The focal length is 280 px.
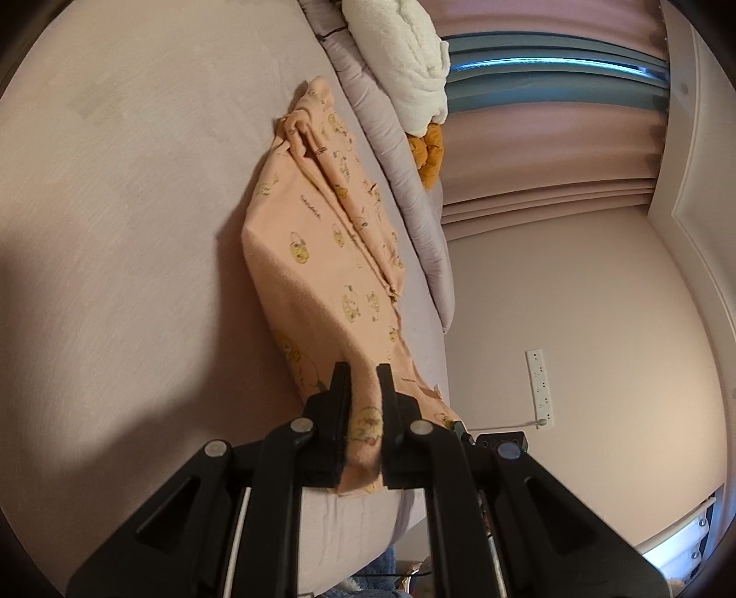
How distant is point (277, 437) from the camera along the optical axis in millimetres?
67

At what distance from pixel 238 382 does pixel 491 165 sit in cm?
171.1

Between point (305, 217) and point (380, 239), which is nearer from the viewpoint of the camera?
point (305, 217)

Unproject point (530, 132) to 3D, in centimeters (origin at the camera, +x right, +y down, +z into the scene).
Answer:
(88.9, -94.2, 117.4)

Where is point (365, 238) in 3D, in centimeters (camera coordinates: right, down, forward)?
(-0.6, -9.0, 39.3)

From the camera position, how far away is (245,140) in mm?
173

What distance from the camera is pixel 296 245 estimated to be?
220 millimetres

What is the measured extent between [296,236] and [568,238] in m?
1.94

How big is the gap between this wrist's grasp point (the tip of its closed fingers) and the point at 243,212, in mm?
130

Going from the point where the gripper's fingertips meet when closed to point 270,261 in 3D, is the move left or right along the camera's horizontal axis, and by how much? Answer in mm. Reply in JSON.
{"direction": "left", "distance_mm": 55}

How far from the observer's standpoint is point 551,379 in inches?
46.84

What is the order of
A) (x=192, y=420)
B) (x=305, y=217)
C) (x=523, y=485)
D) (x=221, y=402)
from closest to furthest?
(x=523, y=485) < (x=192, y=420) < (x=221, y=402) < (x=305, y=217)

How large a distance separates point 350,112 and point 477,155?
1.18 m

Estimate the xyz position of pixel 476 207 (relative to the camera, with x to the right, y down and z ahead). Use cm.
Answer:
(67.6, -60.2, 164.8)

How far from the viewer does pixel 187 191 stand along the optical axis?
122 mm

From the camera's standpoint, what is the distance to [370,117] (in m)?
0.52

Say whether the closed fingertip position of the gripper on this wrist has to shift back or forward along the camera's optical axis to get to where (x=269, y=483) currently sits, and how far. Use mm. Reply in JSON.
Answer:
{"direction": "back", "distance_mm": 79}

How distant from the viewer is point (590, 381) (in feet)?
3.57

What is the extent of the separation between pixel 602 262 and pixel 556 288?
1.405ft

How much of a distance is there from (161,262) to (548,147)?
1825 mm

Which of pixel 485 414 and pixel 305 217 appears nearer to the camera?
pixel 305 217

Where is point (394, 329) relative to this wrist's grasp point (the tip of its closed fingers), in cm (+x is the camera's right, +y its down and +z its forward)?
(4.0, 1.0, 32.8)

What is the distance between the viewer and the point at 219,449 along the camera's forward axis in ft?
0.20

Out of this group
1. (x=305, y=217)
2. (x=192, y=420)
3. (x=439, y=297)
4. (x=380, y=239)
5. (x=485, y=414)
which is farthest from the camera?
(x=485, y=414)

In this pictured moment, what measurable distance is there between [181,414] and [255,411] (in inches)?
2.03

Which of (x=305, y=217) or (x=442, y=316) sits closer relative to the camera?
(x=305, y=217)

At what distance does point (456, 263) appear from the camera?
178.9cm
